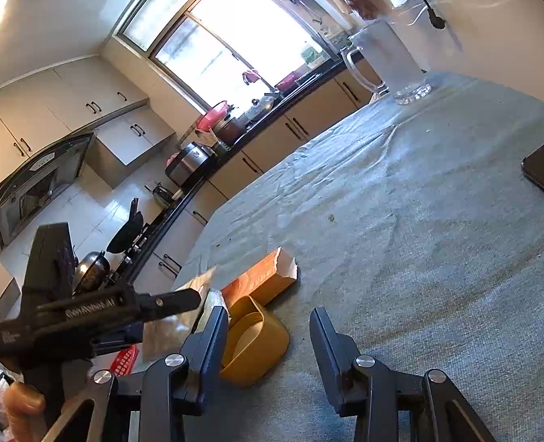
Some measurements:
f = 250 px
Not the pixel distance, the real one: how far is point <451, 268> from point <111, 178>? 202.9 cm.
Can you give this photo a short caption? A black gripper reaches toward small items on a cloth-covered table in a kitchen.
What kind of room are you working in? You are in a kitchen, with cabinets, a counter and a window in the background.
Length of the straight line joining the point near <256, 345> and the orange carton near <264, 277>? 7.2 cm.
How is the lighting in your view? Bright daylight comes in through a window, which looks washed out, while the rest of the scene is clearly lit.
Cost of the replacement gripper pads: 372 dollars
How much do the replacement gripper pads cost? The replacement gripper pads cost 372 dollars.
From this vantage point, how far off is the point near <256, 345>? 16.0 cm.
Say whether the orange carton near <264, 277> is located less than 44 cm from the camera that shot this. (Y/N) Y.
